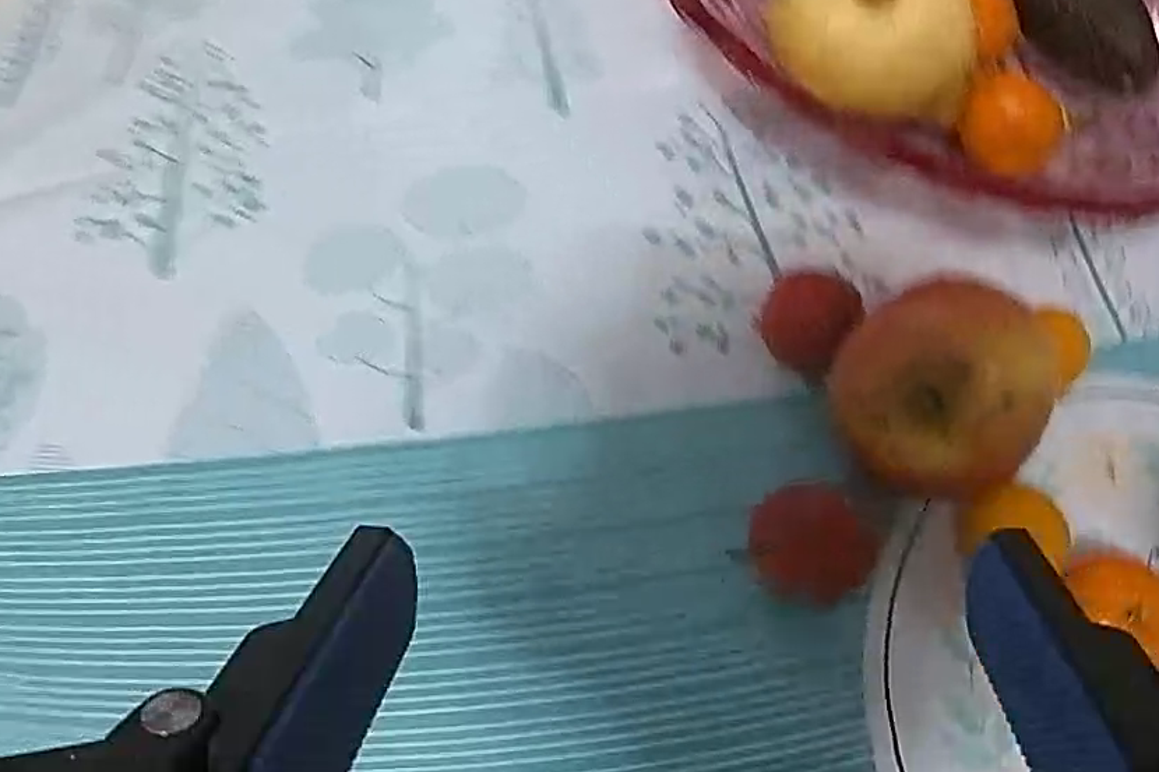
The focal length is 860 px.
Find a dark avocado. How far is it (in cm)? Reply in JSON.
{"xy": [1085, 16], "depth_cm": 31.6}
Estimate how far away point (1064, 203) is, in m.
0.239
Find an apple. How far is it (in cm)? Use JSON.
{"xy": [946, 381], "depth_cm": 21.8}
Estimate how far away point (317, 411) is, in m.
0.260
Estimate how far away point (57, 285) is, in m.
0.273
